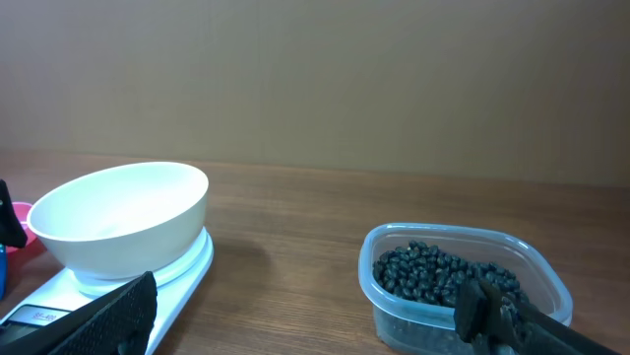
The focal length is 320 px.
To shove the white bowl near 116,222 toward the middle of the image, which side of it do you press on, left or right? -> left
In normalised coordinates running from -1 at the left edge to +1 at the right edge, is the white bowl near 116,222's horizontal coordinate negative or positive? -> negative
